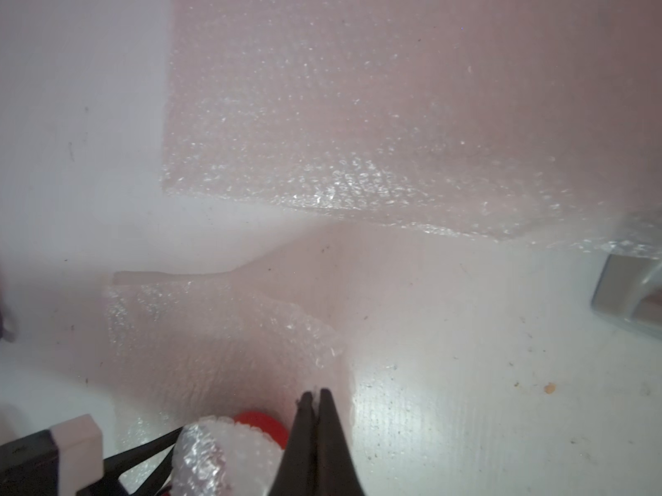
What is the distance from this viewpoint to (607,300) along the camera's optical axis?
0.19 m

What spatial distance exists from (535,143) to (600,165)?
0.04 m

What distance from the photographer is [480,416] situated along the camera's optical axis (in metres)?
0.21

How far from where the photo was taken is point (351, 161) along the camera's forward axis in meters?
0.23

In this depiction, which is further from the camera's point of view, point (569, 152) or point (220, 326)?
point (220, 326)

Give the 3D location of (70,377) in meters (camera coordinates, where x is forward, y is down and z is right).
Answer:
(0.324, 0.147, -0.314)

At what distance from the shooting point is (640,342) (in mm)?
188

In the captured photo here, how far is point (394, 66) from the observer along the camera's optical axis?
220mm

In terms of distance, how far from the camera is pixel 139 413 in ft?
0.98

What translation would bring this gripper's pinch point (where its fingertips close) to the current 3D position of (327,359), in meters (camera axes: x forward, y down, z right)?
(0.147, 0.040, -0.001)

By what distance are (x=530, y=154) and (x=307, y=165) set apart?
0.17 meters

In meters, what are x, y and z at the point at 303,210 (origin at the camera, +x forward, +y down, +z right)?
(0.243, -0.031, -0.024)

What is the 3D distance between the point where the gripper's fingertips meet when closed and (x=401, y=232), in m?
0.15

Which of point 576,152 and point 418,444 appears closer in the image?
point 576,152

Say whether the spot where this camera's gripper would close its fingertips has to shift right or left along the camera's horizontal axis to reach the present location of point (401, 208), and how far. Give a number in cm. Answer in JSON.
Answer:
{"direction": "right", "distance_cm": 5.8}

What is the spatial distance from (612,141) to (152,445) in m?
0.42

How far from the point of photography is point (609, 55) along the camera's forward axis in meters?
0.19

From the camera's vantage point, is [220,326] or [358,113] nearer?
[358,113]

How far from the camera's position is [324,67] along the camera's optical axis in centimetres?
23.3

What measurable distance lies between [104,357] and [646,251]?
1.600 feet

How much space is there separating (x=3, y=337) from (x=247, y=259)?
15.21 inches

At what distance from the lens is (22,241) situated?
13.35 inches

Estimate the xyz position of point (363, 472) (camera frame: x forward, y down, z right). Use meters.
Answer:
(0.237, 0.179, 0.027)

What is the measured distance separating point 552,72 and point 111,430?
1.708 ft

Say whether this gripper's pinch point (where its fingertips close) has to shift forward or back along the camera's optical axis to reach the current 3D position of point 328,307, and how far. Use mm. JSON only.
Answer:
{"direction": "forward", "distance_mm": 145}
